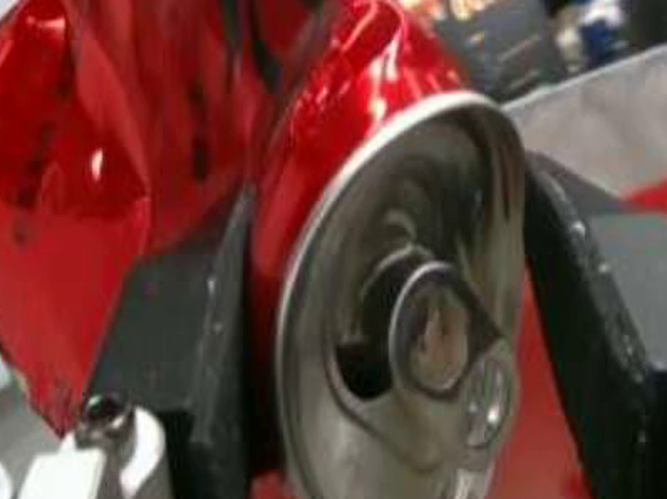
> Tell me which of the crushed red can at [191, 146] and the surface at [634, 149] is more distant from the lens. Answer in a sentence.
As for the crushed red can at [191, 146] and the surface at [634, 149], the farther away is the surface at [634, 149].
